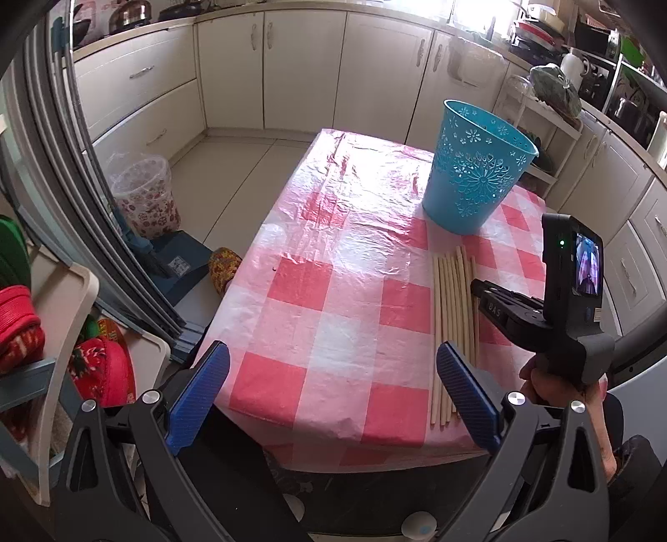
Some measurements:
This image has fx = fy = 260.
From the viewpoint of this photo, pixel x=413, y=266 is 28 cm away.
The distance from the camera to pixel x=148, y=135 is 78 cm.
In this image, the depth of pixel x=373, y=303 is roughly 25 cm.
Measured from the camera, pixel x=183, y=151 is 109 cm away.
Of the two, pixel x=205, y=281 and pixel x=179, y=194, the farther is pixel x=179, y=194.
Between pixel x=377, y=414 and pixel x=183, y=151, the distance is 144 cm.
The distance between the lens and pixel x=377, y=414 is 18 cm.
